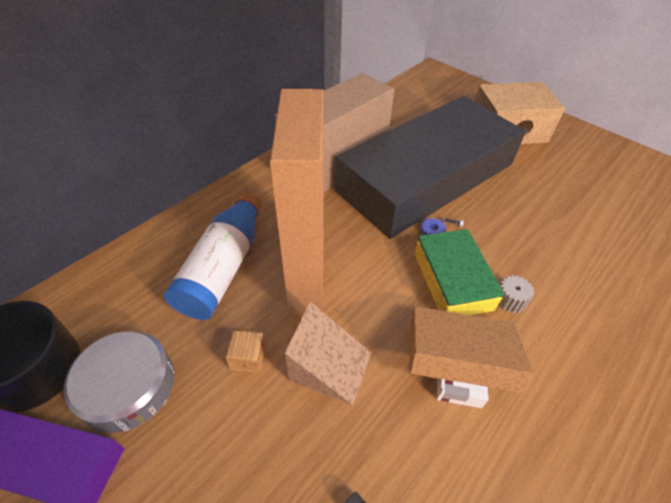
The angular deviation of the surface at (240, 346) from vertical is 90 degrees.
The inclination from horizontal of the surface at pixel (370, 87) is 0 degrees.
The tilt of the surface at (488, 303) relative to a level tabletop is 89 degrees.
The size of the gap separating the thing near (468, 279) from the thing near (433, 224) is 1.4 cm.
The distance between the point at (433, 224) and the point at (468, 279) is 10.6 cm.
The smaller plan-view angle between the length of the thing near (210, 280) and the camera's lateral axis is 74 degrees.
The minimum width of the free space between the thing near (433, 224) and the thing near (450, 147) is 0.7 cm.
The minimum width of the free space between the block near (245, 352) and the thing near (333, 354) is 3.0 cm.
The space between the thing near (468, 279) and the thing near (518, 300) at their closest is 0.6 cm.
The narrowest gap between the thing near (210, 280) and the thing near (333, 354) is 9.6 cm.
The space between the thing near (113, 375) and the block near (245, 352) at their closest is 5.2 cm.
